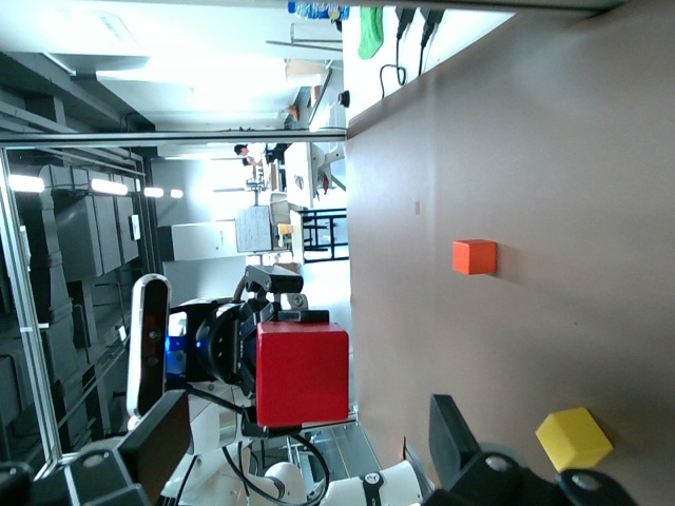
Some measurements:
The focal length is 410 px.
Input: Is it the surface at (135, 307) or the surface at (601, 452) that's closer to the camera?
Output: The surface at (135, 307).
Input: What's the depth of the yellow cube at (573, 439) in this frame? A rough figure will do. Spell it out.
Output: Forty-five centimetres.
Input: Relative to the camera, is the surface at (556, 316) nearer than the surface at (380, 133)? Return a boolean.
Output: True
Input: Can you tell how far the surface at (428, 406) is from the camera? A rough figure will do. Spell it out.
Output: Ninety-four centimetres.
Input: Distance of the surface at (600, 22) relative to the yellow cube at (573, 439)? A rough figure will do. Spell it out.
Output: Forty-five centimetres.
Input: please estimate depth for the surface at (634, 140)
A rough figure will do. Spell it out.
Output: Forty centimetres.
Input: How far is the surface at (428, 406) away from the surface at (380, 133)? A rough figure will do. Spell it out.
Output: Seventy-three centimetres.
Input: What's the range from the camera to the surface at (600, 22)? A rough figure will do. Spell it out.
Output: Forty-two centimetres.
